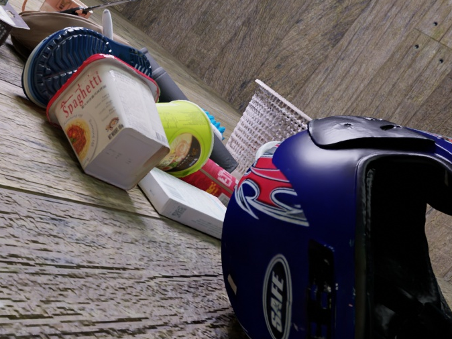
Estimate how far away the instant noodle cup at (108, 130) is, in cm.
71.7
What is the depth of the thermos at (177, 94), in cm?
100.4
